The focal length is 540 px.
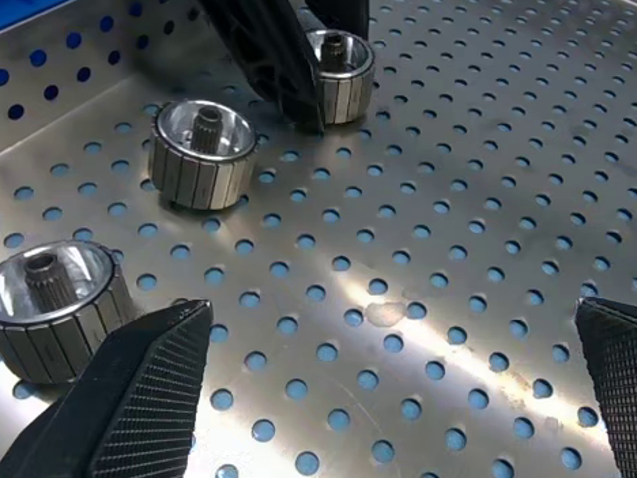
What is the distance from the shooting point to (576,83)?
29.3cm

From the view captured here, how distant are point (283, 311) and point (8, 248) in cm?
10.0

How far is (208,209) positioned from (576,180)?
166mm

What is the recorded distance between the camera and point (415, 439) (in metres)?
0.17

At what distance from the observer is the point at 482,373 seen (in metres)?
0.18

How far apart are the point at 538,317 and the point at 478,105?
0.398ft

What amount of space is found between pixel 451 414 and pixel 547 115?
17.4 centimetres

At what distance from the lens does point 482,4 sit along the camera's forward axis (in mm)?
334

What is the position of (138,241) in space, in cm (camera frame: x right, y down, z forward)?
(-6.6, 0.1, 19.9)

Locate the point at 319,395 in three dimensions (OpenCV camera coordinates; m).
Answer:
(0.000, 0.050, 0.170)

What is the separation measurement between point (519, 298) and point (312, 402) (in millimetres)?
90

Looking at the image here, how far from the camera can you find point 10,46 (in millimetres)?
197

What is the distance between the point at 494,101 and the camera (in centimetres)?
27.4

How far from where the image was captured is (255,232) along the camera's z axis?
0.679 ft

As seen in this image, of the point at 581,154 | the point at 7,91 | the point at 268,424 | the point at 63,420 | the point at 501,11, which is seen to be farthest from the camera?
the point at 501,11

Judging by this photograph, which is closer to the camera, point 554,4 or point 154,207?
point 154,207

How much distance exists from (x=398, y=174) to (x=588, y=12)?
8.50 inches

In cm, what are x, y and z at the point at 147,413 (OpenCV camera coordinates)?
(-2.3, 2.3, 7.1)

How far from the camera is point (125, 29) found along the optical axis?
23.7cm

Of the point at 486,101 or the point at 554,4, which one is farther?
the point at 554,4

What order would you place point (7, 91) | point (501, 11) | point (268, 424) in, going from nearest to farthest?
point (268, 424) < point (7, 91) < point (501, 11)

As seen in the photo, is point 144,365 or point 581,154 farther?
point 581,154

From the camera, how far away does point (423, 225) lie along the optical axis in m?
0.22
